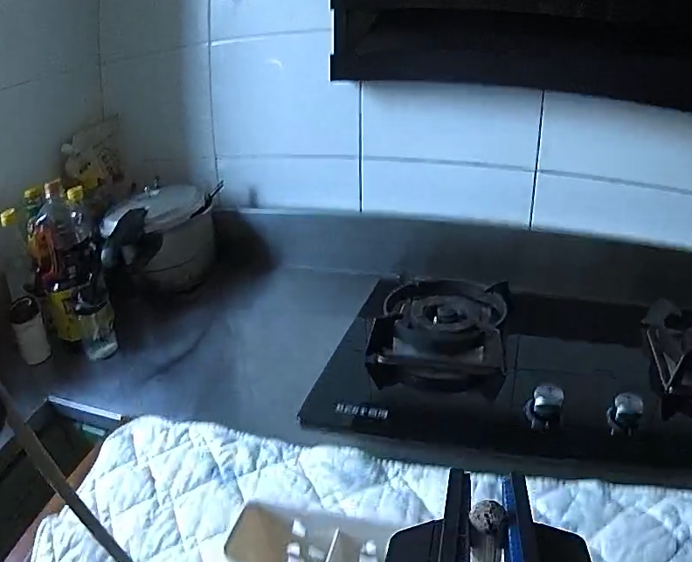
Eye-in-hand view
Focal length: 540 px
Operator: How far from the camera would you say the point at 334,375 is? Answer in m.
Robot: 0.767 metres.
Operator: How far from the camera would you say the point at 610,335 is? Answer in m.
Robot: 0.811 metres.
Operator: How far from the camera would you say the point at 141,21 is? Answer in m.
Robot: 1.045 metres.
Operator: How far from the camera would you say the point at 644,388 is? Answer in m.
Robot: 0.675 metres.
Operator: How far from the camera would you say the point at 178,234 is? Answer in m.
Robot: 0.996 metres.
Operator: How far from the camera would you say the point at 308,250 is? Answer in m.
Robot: 1.102 metres.
